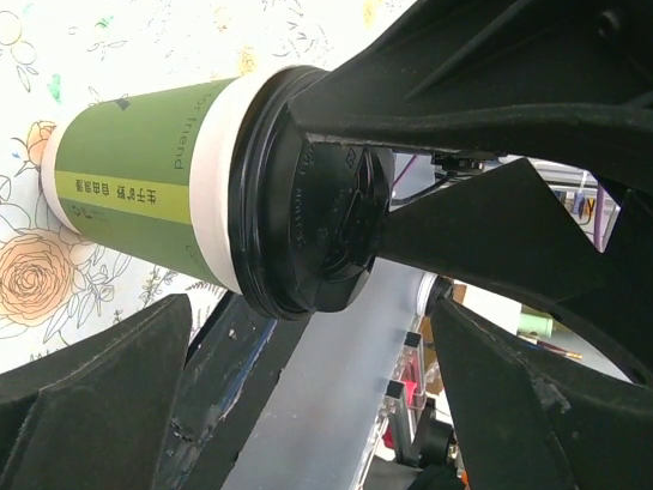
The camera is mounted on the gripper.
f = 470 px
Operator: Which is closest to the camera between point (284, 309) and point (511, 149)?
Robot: Point (511, 149).
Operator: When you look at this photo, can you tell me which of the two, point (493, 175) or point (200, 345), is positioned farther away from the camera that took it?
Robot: Point (200, 345).
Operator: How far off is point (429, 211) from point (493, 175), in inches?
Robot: Approximately 1.2 in.
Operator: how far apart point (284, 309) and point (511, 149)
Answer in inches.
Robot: Approximately 3.4 in.
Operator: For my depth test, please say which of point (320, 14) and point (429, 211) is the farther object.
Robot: Point (320, 14).
